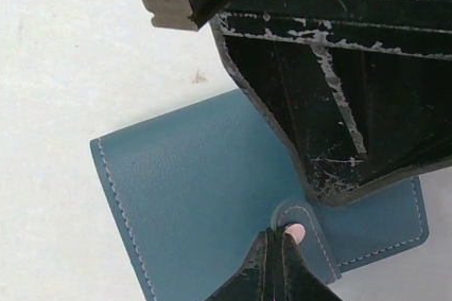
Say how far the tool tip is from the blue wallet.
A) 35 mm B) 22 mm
A
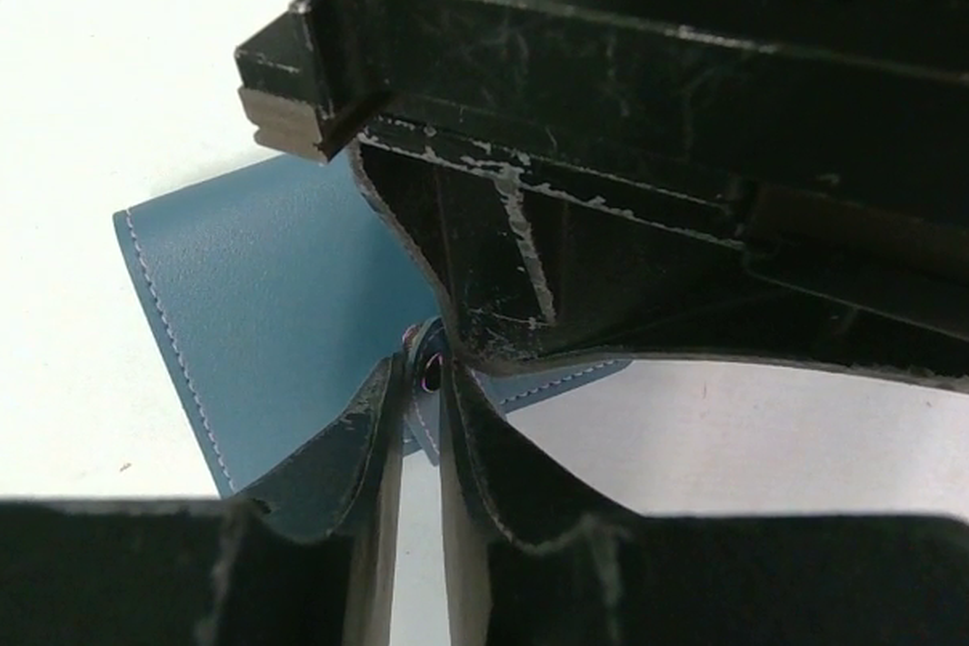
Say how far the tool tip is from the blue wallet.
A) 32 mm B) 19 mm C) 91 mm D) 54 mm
A
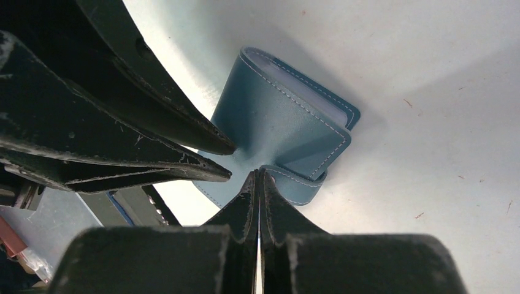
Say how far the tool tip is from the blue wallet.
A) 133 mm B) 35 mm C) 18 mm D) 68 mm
B
